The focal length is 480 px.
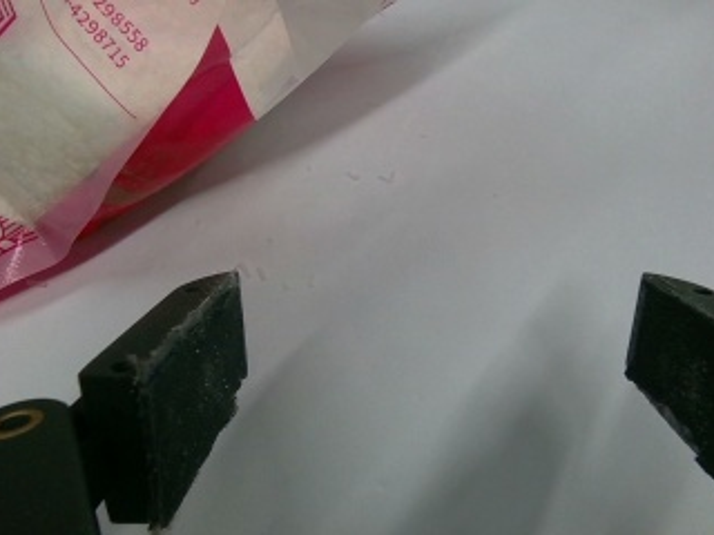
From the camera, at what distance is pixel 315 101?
0.166 meters

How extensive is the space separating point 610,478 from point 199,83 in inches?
4.83

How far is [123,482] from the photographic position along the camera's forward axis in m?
0.066

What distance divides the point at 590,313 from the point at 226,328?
94 mm

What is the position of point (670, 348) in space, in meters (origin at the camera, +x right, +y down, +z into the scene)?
(0.052, 0.014, 0.076)

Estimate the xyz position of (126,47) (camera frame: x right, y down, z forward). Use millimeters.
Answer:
(-44, -43, 96)

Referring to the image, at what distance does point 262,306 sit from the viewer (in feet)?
0.411

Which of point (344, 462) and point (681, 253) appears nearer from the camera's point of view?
point (344, 462)

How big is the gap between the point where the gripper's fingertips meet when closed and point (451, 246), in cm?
2.9

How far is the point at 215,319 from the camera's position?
0.271ft

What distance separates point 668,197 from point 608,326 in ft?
0.186

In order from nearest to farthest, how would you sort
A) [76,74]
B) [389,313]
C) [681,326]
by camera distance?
[681,326]
[76,74]
[389,313]

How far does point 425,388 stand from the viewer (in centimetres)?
11.5

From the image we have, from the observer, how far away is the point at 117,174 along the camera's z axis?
4.42 inches

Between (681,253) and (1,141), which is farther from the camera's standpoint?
(681,253)

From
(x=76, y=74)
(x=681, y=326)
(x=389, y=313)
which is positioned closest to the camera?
(x=681, y=326)

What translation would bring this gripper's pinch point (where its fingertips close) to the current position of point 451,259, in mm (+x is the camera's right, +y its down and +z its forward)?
(8, -9, 23)

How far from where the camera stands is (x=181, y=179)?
146 millimetres

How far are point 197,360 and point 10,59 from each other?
0.078m

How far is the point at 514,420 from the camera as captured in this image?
111 millimetres

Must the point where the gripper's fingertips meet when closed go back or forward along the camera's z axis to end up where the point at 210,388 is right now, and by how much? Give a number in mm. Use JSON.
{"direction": "back", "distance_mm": 30}

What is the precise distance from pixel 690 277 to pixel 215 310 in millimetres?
131

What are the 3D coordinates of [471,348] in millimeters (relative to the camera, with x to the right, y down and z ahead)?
(29, 21, 120)

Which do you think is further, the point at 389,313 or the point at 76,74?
the point at 389,313

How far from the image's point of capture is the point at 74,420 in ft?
0.211

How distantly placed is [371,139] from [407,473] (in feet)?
0.334

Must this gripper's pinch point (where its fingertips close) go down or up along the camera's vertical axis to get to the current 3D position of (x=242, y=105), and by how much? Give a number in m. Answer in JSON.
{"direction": "up", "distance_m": 0.042}
